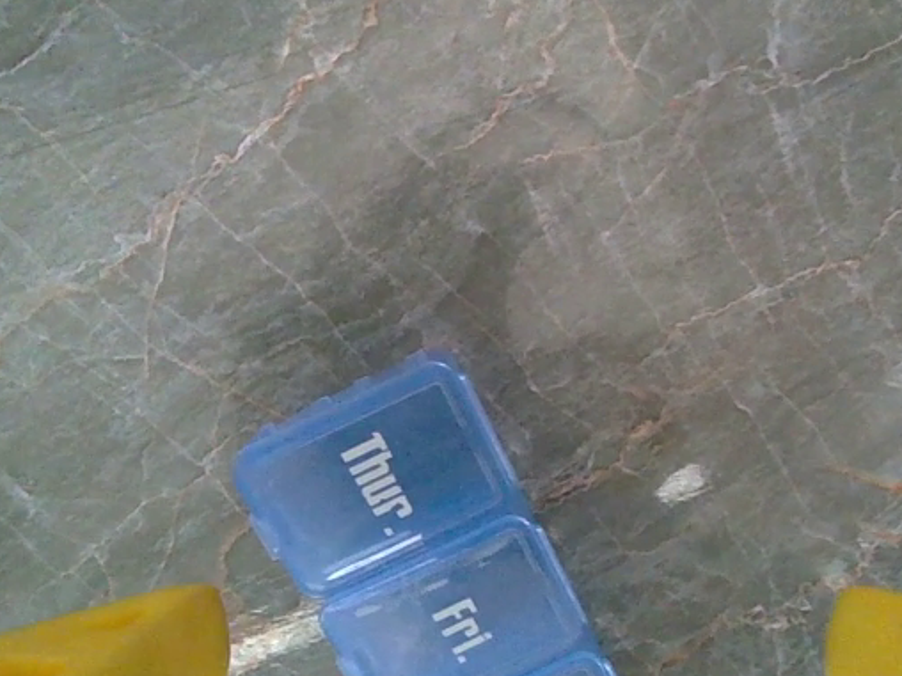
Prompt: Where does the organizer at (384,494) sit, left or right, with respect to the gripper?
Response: left

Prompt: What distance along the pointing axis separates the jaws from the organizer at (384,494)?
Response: 0.021 m

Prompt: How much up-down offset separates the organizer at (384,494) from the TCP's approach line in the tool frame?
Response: up by 0.005 m

